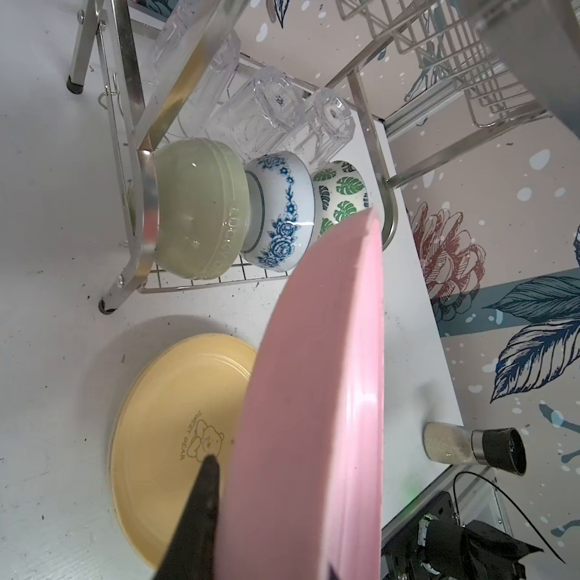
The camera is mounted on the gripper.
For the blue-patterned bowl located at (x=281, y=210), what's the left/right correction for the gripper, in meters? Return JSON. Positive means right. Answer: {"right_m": 0.039}
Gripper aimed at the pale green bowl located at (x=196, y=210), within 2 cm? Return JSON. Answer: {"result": false}
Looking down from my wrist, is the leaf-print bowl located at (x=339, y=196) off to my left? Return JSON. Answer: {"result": false}
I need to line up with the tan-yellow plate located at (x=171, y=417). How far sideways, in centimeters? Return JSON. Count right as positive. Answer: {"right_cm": -6.5}
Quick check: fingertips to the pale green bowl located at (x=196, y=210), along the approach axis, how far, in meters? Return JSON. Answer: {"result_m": 0.172}
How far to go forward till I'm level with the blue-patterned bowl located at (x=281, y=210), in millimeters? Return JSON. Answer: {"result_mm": 229}
